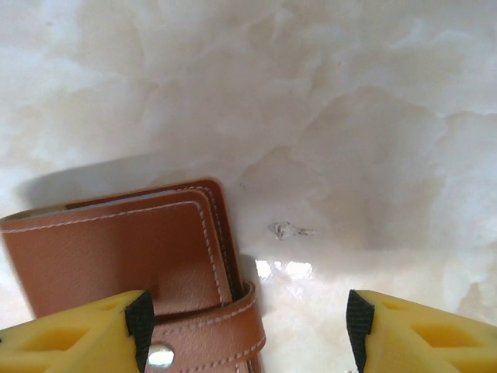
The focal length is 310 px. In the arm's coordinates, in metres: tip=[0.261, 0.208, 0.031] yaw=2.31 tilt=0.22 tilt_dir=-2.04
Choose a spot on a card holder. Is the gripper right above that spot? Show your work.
Card holder: pixel (116, 252)
Spot straight below the gripper: (253, 277)
Offset right in the picture ~ -0.043 m
Offset up in the picture ~ 0.014 m
Picture right, in the arm's axes = (cos(yaw), sin(yaw)) = (cos(2.31), sin(2.31)) = (-0.674, 0.739)
Picture up, in the arm's axes = (-sin(yaw), cos(yaw)) = (-0.739, -0.674)
Move = offset right * picture right + offset up * picture up = -0.043 * (-0.674, 0.739) + 0.014 * (-0.739, -0.674) = (0.019, -0.041) m
Goal = tip + move = (0.261, 0.208) + (0.019, -0.041) = (0.280, 0.167) m
Distance to move = sqrt(0.019**2 + (-0.041)**2) = 0.045 m
Lined up (within 0.02 m)? 0.045 >= 0.02, so no
